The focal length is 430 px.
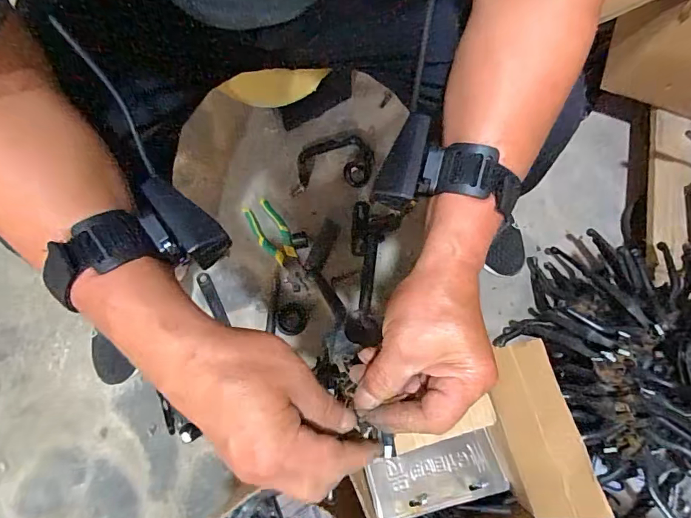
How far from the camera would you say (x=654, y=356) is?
60.6 centimetres

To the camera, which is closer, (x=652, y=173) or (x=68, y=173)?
(x=68, y=173)

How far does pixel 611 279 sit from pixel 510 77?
544 mm

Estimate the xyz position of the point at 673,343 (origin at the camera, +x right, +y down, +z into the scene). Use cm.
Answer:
(46.7, 12.0, 59.1)

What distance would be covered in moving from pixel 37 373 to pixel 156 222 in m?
0.68

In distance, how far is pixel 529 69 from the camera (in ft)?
0.96

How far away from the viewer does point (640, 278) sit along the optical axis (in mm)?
668

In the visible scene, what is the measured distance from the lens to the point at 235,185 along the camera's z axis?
84.7 cm

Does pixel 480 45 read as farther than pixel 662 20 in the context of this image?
No

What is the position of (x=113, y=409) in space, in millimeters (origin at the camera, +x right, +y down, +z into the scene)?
(-400, 260, 762)

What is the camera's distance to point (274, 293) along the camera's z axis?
30.96 inches

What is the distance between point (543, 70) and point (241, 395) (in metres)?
0.29

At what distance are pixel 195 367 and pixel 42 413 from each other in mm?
720

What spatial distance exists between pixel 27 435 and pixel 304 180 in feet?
2.15

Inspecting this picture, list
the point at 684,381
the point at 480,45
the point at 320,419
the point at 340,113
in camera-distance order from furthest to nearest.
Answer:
the point at 340,113 > the point at 684,381 > the point at 480,45 > the point at 320,419

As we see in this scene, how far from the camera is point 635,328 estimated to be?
0.64 meters

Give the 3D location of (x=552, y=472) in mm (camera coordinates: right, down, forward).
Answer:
(215, 220, 434)

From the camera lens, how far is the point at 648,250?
714 mm

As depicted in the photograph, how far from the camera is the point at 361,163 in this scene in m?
0.85

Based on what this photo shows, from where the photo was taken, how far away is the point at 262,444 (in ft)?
0.76

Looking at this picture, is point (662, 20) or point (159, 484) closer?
point (662, 20)

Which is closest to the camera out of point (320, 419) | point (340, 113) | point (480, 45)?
point (320, 419)

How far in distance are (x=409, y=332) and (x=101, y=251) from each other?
191mm
